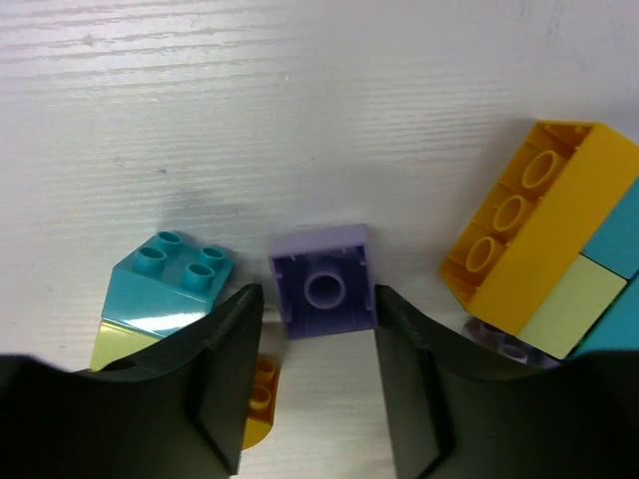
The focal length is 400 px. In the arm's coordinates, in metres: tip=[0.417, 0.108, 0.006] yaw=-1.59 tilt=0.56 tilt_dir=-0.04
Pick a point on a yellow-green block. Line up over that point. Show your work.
Yellow-green block: pixel (586, 288)
Where the gripper would land: (316, 292)
Error right in the picture ≈ 0.081 m
Error up in the picture ≈ 0.014 m
Picture right, in the arm's axes = (cos(yaw), sin(yaw)) = (cos(-1.59), sin(-1.59)) = (-0.019, -1.000)
Picture up, in the arm's axes = (-sin(yaw), cos(yaw)) = (1.000, -0.019)
Move = error right × picture right + error up × picture up = 0.081 × (-0.019, -1.000) + 0.014 × (1.000, -0.019) = (0.012, -0.081) m
Target = tip + move = (0.417, 0.108) + (0.012, -0.081) = (0.429, 0.027) m
Length of the move = √(0.012² + (-0.081)²) = 0.082 m
Lined up to begin with (within 0.02 m)? 0.082 ≥ 0.02, so no
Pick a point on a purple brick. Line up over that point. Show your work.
Purple brick: pixel (320, 268)
Where the gripper would land: (316, 292)
Error right in the picture ≈ 0.002 m
Error up in the picture ≈ 0.016 m
Picture right, in the arm's axes = (cos(yaw), sin(yaw)) = (cos(-1.59), sin(-1.59)) = (-0.019, -1.000)
Picture up, in the arm's axes = (-sin(yaw), cos(yaw)) = (1.000, -0.019)
Move = error right × picture right + error up × picture up = 0.002 × (-0.019, -1.000) + 0.016 × (1.000, -0.019) = (0.016, -0.002) m
Target = tip + move = (0.417, 0.108) + (0.016, -0.002) = (0.433, 0.106) m
Length of the move = √(0.016² + (-0.002)²) = 0.016 m
Lined up to begin with (within 0.02 m)? 0.016 < 0.02, so yes
